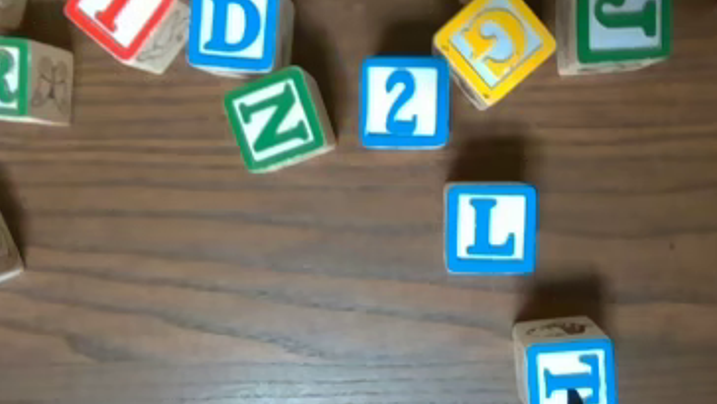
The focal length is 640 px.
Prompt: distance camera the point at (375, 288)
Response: Roughly 10 in

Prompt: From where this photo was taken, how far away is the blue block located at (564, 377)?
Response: Roughly 9 in

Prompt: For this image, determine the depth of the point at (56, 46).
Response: Roughly 10 in

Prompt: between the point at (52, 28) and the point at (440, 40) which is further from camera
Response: The point at (52, 28)

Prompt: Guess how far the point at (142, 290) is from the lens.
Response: Roughly 10 in

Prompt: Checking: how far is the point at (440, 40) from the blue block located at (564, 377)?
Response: Roughly 5 in

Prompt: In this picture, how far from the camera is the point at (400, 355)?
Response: Roughly 10 in

